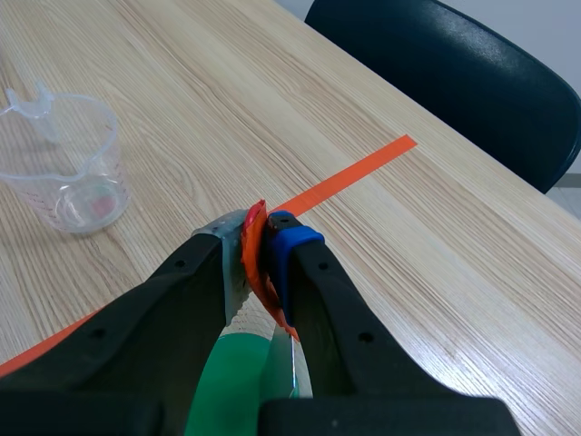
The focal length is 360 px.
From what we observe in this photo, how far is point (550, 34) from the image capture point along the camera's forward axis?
0.822m

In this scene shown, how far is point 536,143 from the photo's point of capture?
0.414m

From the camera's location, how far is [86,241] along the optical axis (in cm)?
30.5

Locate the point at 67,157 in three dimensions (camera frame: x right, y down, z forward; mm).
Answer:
(-230, -59, 354)

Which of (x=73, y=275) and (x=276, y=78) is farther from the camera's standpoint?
(x=276, y=78)

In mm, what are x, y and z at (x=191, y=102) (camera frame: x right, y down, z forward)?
(-125, -136, 423)

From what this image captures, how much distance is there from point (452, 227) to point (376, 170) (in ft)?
0.326

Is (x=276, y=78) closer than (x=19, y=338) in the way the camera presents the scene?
No

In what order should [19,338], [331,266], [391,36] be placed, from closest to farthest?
[331,266]
[19,338]
[391,36]

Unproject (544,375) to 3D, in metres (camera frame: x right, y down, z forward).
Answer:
(0.199, 0.128, 0.282)

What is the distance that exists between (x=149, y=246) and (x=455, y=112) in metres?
0.413

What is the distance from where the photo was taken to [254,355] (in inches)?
9.78

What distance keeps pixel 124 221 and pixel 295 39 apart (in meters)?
0.373

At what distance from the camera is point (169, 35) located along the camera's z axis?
0.498 metres

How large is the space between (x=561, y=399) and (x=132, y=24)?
65.1cm

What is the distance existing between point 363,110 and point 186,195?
246 millimetres

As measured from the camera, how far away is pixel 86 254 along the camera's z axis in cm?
29.7

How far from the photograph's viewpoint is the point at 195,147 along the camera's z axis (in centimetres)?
38.1

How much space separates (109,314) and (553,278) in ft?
1.282

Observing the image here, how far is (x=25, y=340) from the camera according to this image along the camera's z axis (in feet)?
0.836

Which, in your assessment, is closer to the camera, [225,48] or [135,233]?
[135,233]

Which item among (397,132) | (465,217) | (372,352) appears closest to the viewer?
(372,352)

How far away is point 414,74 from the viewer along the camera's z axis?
0.499m
